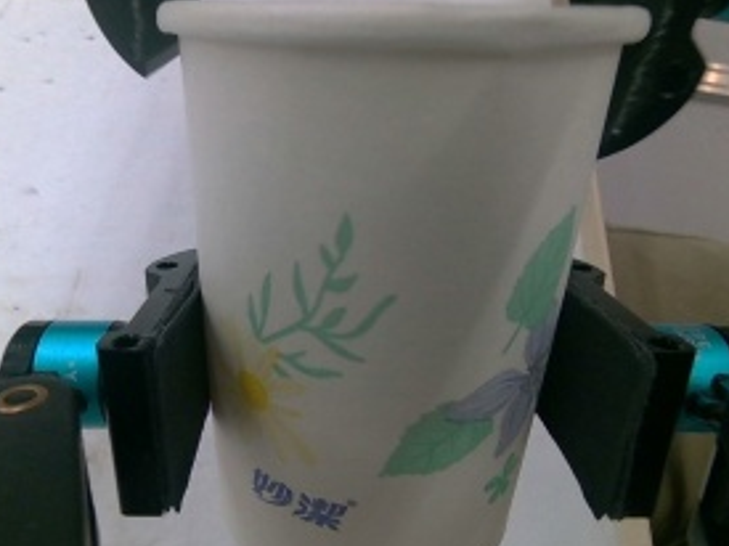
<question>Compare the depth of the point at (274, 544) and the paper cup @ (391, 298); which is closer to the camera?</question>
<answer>paper cup @ (391, 298)</answer>
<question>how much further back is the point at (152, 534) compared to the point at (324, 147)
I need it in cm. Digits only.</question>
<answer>8.4</answer>
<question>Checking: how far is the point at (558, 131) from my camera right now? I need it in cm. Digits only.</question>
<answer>6.7</answer>
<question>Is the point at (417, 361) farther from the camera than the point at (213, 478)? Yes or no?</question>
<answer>No.</answer>
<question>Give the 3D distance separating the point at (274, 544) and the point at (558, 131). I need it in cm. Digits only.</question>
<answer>7.4</answer>
